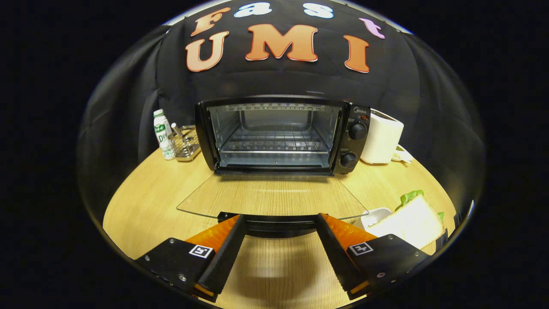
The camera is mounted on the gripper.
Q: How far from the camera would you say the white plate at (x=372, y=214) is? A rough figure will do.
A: 17 cm
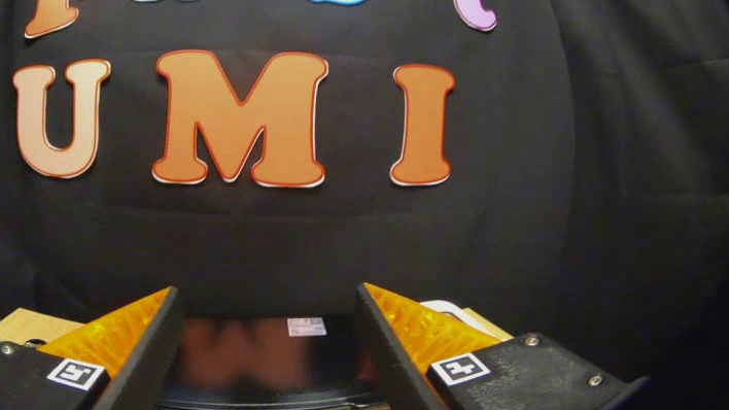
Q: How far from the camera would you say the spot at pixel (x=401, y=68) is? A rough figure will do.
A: 67 cm
